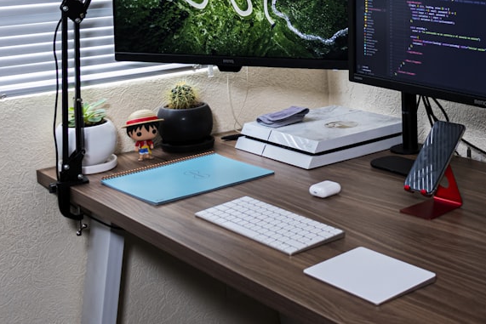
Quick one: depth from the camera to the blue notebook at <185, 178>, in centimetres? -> About 198.1 centimetres
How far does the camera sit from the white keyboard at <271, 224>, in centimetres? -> About 173.9 centimetres
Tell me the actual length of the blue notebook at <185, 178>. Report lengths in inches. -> About 10.5 inches
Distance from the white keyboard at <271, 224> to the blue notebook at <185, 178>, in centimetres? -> About 28.8 centimetres
